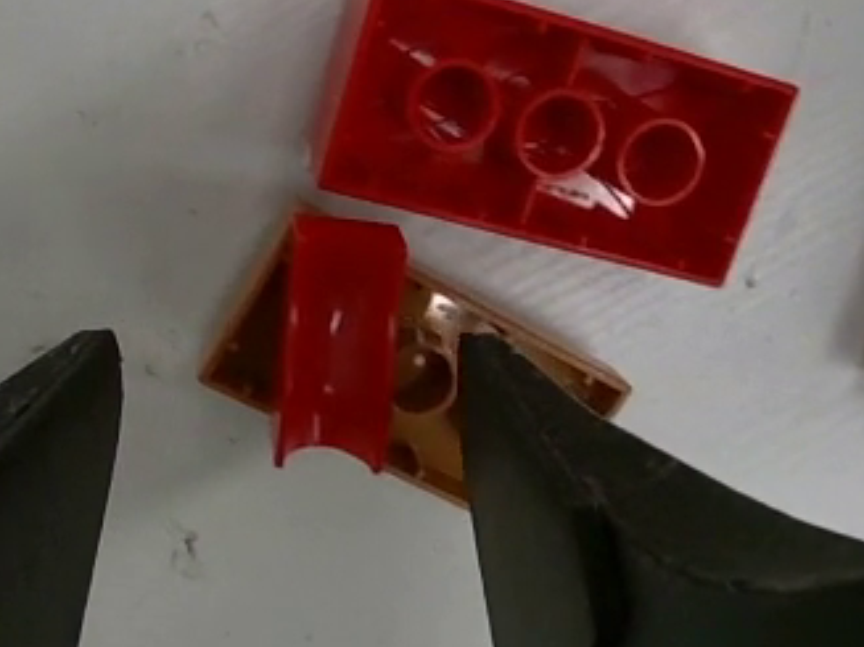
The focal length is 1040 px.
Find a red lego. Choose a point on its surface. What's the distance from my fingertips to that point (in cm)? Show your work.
Where the fingertips would meet: pixel (281, 354), depth ≈ 14.9 cm
Red lego: pixel (482, 109), depth ≈ 14.6 cm
Forward = object depth - fingertip depth = 14.6 - 14.9 = -0.3 cm
Right of the fingertips ≈ 2.8 cm
Down from the fingertips ≈ -3.5 cm
Straight-line distance = √(forward² + right² + down²) = √((-0.3)² + 2.8² + (-3.5)²) = 4.5 cm
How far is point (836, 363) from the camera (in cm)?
18.6
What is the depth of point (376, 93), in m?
0.147
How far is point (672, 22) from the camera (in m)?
0.165
